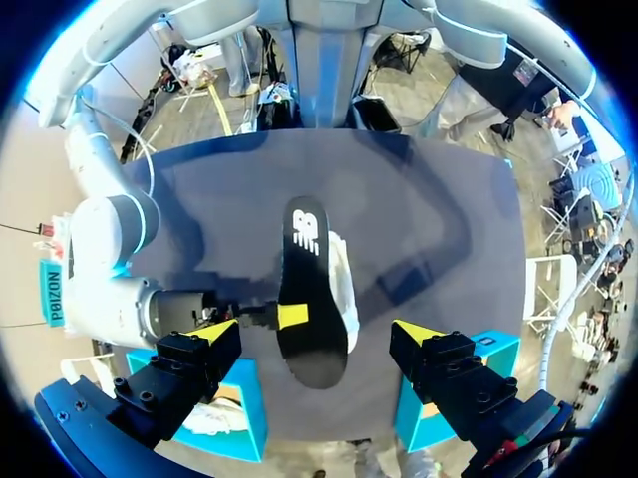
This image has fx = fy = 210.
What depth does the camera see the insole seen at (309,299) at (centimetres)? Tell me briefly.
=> I'd say 24.7 cm.
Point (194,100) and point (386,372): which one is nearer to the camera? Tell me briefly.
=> Point (386,372) is closest.
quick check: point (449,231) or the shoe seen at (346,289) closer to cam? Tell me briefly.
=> The shoe seen at (346,289), I think.
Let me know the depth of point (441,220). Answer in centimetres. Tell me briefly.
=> About 53.1 cm from the camera.
